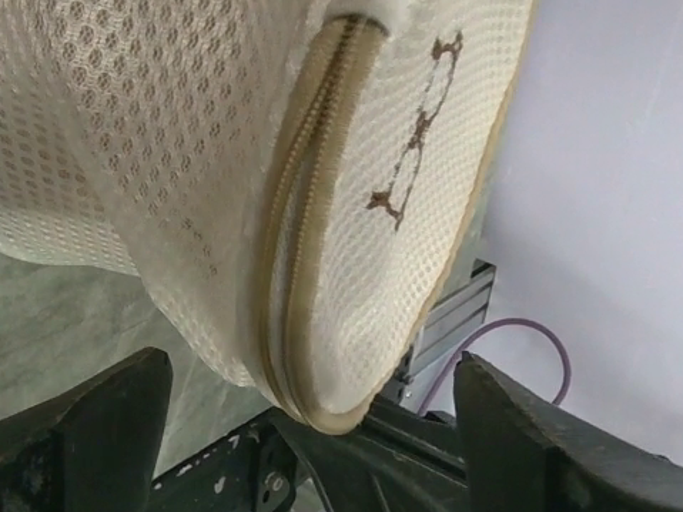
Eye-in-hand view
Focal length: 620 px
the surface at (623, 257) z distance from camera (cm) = 60
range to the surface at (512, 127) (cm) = 64
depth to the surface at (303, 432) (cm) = 19
